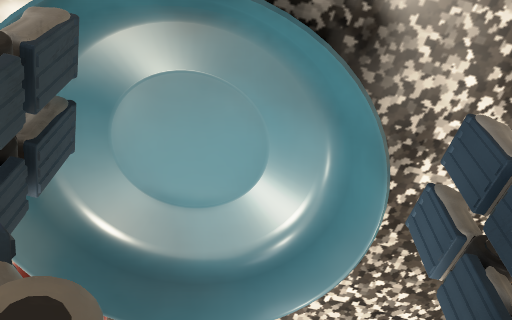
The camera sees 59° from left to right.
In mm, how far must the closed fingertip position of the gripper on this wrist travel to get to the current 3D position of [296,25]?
37

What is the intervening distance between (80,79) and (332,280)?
0.491 ft

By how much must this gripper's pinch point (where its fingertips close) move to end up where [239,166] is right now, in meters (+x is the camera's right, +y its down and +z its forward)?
(-0.011, 0.013, 0.085)

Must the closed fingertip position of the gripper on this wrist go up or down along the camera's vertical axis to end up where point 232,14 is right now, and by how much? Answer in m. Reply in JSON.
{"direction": "up", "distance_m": 0.048}

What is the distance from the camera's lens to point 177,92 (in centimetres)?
21.2

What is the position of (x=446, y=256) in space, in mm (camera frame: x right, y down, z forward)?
(59, 30, 139)

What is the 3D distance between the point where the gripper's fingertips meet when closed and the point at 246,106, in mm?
68

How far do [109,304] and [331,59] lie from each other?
171 mm

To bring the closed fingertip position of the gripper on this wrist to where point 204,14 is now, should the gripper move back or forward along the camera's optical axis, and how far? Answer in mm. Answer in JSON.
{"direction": "forward", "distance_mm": 32}

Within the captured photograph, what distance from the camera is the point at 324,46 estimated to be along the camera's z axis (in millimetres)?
153

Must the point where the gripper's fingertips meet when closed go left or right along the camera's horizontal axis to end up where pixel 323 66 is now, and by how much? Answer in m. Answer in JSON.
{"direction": "right", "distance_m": 0.024}

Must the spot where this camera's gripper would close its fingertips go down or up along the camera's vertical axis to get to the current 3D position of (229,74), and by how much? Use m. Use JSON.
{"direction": "up", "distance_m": 0.029}

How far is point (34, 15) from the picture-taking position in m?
0.12

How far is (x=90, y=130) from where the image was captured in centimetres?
22.1

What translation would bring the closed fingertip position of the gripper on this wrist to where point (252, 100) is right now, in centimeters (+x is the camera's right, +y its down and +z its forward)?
(-0.4, -1.9, 6.4)

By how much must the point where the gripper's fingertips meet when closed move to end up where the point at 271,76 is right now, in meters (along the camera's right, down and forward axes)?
(0.004, -0.028, 0.051)

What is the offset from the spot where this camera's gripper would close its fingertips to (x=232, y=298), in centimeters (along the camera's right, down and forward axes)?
(-1.5, 8.5, 9.7)

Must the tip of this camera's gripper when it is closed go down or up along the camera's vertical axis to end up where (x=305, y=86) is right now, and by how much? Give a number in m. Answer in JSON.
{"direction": "up", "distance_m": 0.023}

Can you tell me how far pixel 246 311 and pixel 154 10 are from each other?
0.16 m

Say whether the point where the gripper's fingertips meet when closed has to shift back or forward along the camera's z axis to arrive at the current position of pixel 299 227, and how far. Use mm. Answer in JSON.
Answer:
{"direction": "forward", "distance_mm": 91}
